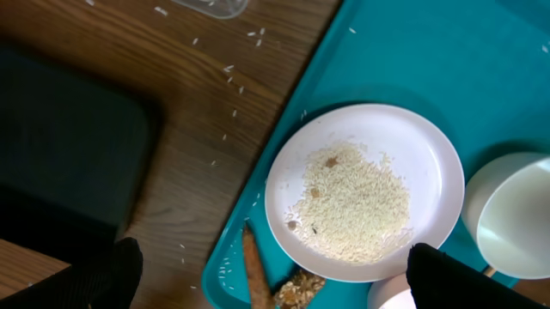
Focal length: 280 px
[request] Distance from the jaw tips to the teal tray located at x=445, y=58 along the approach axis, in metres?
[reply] 0.186 metres
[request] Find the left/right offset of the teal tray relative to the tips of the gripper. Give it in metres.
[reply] 0.150 metres right
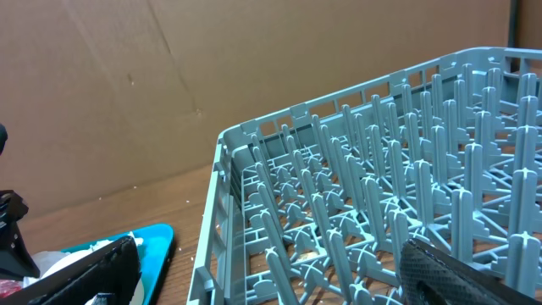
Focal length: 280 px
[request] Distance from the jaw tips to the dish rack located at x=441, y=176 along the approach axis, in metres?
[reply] 0.220 metres
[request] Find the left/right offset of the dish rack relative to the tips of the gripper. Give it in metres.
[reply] 0.210 metres right
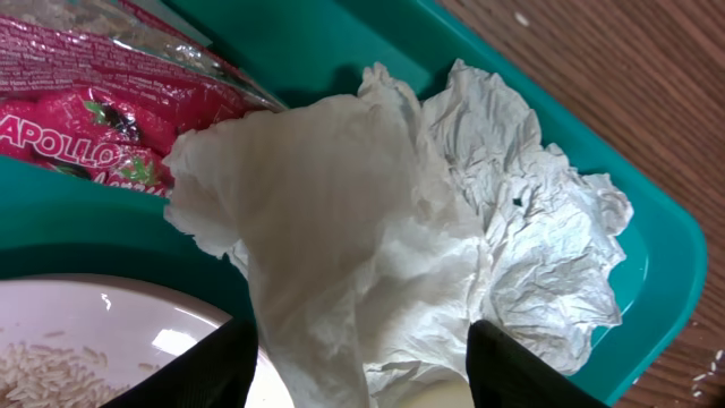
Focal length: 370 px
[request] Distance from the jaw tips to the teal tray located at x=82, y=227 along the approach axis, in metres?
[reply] 0.040 metres
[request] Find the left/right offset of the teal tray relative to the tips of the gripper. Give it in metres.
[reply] 0.098 metres left
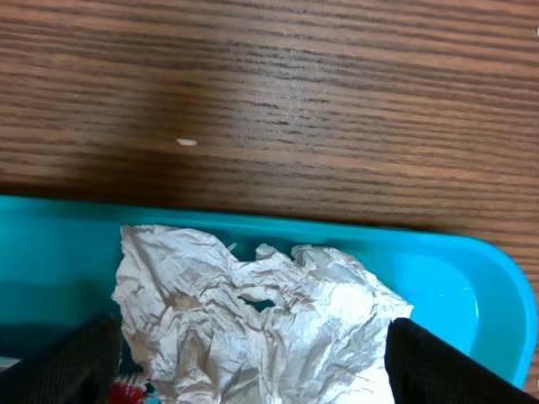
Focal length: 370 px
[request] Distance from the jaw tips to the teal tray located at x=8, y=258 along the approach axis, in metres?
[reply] 0.038 metres
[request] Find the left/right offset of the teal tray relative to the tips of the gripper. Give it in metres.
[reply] 0.089 metres left
